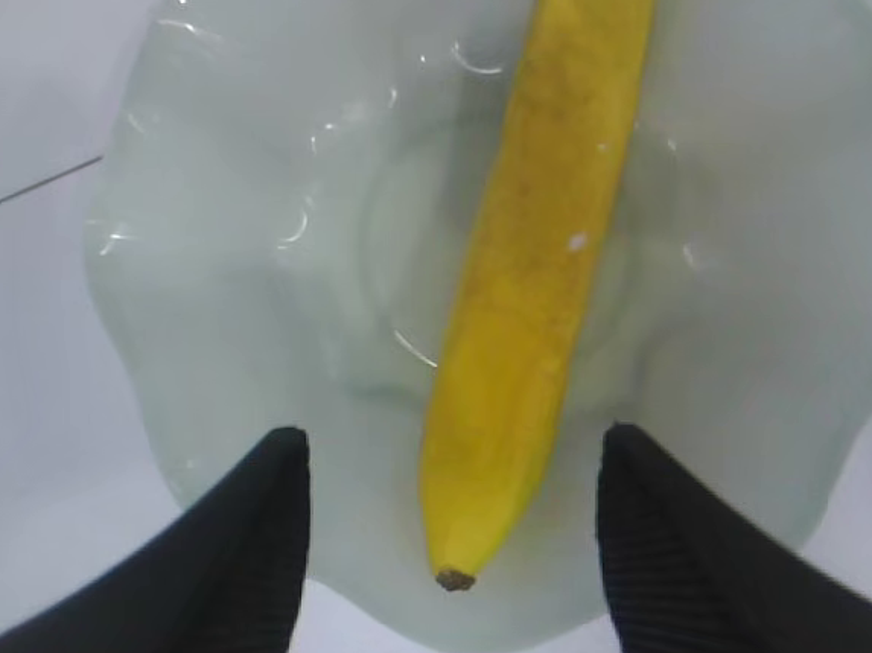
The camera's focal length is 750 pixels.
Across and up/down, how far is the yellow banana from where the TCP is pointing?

Right 2 centimeters, up 0 centimeters

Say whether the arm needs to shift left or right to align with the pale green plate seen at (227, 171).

Left

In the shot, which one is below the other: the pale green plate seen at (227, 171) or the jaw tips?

The jaw tips

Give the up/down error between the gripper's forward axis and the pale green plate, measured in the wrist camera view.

Up 2 centimeters

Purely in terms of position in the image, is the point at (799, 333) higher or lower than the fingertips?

Higher

